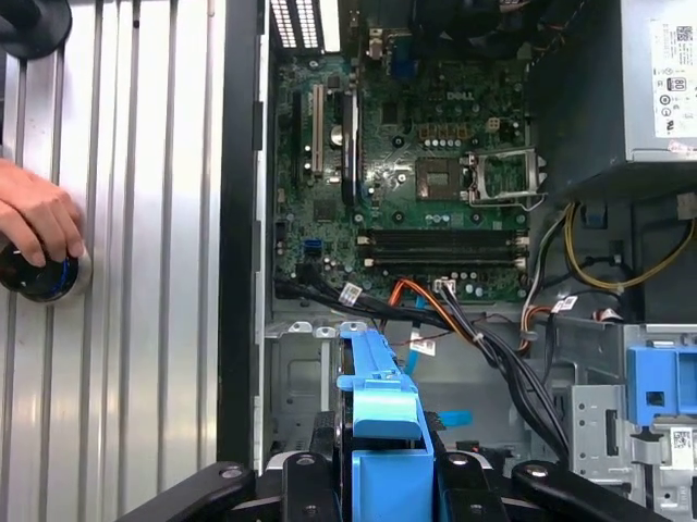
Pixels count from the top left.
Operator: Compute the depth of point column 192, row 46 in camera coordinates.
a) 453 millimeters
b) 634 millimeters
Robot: a) 453 millimeters
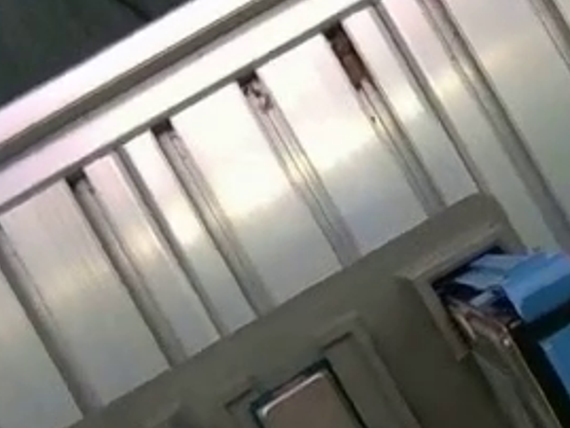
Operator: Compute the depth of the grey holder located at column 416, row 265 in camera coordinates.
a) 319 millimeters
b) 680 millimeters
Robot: a) 319 millimeters
